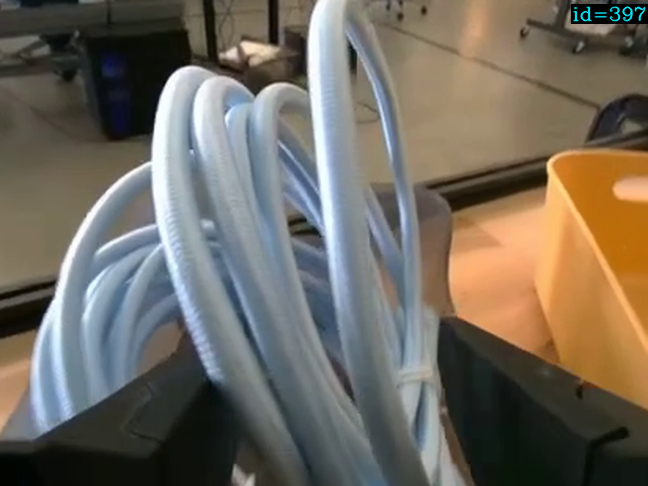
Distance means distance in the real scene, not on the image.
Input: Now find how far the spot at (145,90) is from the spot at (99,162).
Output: approx. 0.44m
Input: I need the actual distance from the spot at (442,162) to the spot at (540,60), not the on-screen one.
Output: approx. 1.99m
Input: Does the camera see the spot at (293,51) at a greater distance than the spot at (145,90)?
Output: yes
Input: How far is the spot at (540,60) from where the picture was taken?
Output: approx. 3.86m
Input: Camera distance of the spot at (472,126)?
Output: approx. 2.83m
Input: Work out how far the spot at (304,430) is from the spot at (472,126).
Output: approx. 2.95m
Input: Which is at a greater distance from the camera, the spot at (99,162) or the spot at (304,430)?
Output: the spot at (99,162)
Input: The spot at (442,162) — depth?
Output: approx. 2.47m
